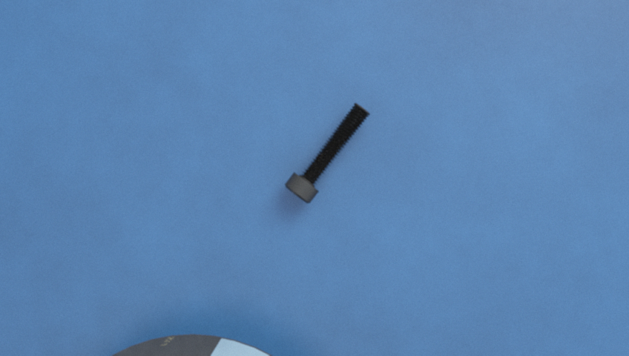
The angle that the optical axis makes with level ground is 89°.
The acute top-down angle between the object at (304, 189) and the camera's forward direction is 37°.
